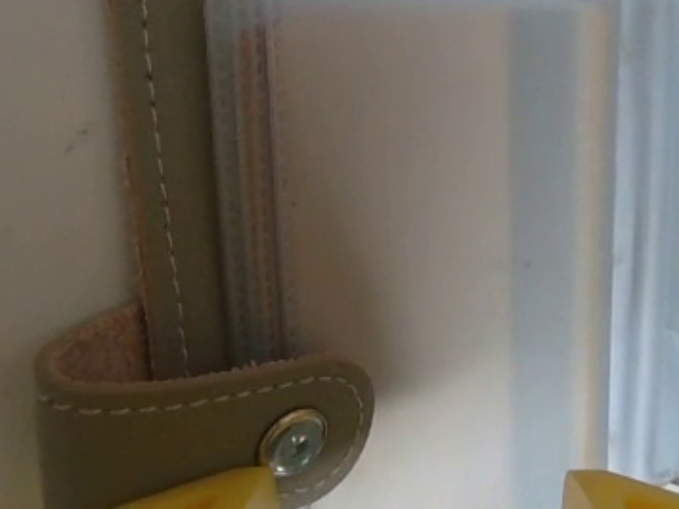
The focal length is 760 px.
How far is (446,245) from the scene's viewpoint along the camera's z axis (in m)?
0.105

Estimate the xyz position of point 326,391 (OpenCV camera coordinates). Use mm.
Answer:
(-1, 16, 90)

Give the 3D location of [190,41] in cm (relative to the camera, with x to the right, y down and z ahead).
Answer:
(-1.7, -2.5, 8.8)

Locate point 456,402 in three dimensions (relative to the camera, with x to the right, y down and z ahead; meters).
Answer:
(0.017, 0.022, 0.112)

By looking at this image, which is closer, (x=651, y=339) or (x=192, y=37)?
(x=192, y=37)

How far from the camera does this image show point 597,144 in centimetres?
11.5

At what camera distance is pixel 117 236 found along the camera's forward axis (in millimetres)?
93

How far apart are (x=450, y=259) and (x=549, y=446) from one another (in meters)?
0.041

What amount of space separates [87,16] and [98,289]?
0.032 metres

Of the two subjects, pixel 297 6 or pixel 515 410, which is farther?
pixel 515 410

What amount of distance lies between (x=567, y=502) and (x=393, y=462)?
27 millimetres

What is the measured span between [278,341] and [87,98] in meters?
0.036

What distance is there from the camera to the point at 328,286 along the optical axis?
9.7 centimetres

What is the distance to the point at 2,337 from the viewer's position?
9.0cm

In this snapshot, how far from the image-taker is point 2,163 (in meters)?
0.086

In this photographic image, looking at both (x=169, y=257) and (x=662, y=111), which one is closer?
(x=169, y=257)

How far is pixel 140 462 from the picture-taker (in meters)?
0.082

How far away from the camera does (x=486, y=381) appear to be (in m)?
0.114

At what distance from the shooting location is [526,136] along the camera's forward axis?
108 mm
